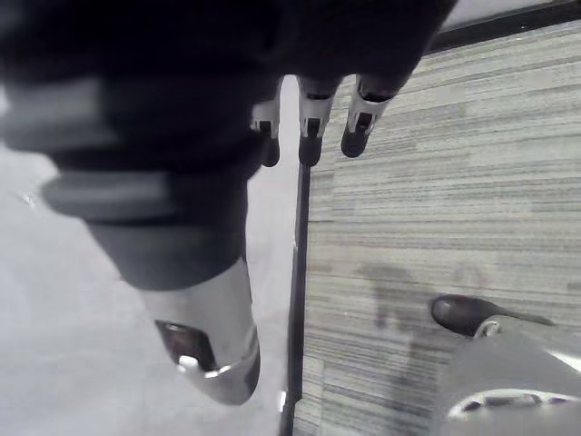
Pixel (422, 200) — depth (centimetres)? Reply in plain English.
The camera is 60.5 cm from pixel (422, 200).
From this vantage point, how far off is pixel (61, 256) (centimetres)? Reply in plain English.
27.2 cm, roughly.
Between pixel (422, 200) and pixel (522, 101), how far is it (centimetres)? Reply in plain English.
Somewhere around 26.6 cm.
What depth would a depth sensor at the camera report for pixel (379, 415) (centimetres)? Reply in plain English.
Looks like 58.3 cm.
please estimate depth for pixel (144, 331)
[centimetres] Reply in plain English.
34.5 cm.
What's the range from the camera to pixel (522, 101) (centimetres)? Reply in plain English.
Roughly 54.2 cm from the viewpoint.
